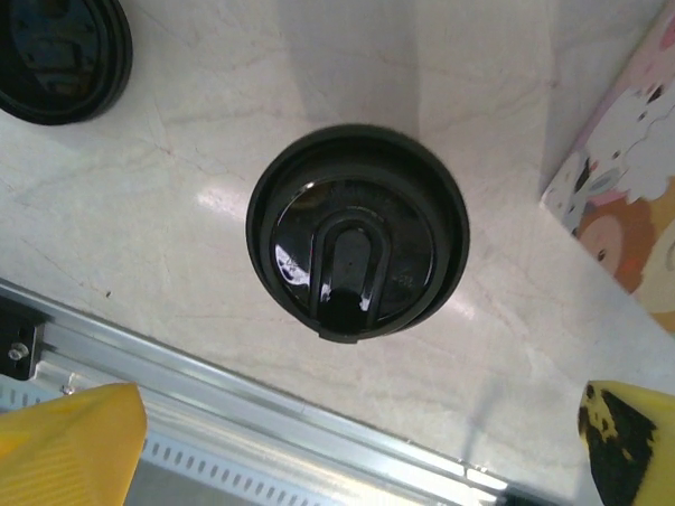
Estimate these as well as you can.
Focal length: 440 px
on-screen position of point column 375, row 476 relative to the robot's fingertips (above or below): below
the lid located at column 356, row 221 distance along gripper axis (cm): 7.6
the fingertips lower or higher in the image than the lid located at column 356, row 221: lower
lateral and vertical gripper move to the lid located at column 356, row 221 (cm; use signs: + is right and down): -0.1, -0.9
